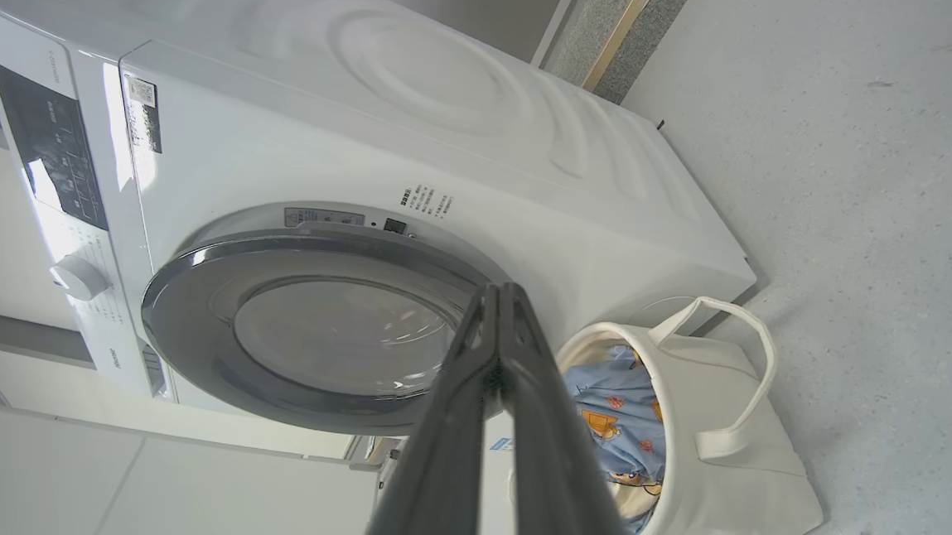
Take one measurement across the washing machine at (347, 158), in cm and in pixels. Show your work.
True span ≈ 75.6 cm
Endpoints: (51, 256), (569, 85)
Span in pixels = √((569 − 51)² + (256 − 85)²) = 545 px
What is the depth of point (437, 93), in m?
0.490
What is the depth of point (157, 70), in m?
0.316
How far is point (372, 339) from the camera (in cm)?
61.6
